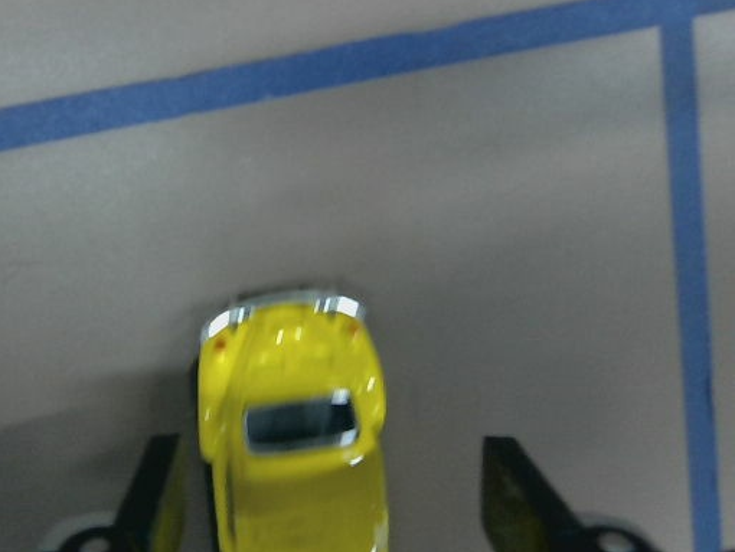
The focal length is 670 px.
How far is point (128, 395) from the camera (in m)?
0.182
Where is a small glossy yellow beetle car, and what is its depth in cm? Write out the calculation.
Location: (291, 394)
Edges: (199, 432), (379, 430)
Apparent size = sqrt((379 - 199)**2 + (432 - 430)**2) = 180 px
True size ~ 4.5 cm
Distance = focal length * true size / apparent size = 670 * 4.5 / 180 = 16.8 cm
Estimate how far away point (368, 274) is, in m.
0.184
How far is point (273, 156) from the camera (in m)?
0.176
